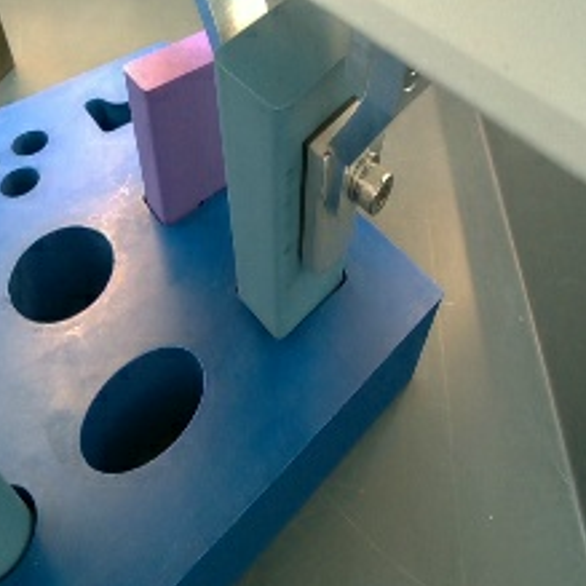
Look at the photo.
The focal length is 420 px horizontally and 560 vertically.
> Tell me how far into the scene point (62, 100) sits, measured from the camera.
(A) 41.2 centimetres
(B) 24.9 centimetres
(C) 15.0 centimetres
B
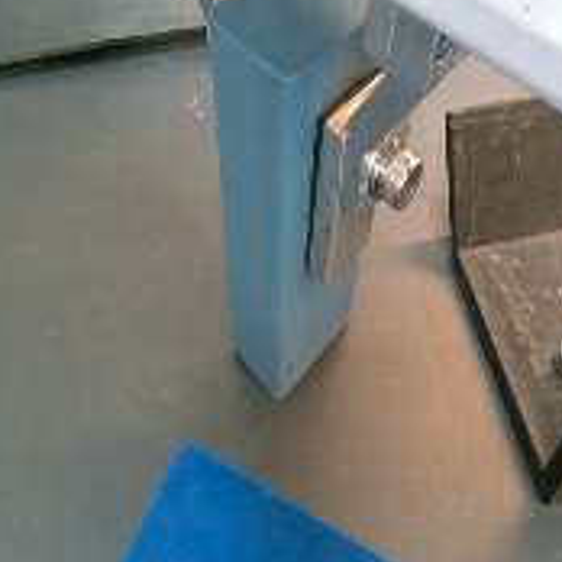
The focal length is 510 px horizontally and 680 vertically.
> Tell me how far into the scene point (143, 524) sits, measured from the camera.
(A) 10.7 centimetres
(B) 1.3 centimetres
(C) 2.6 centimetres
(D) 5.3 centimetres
A
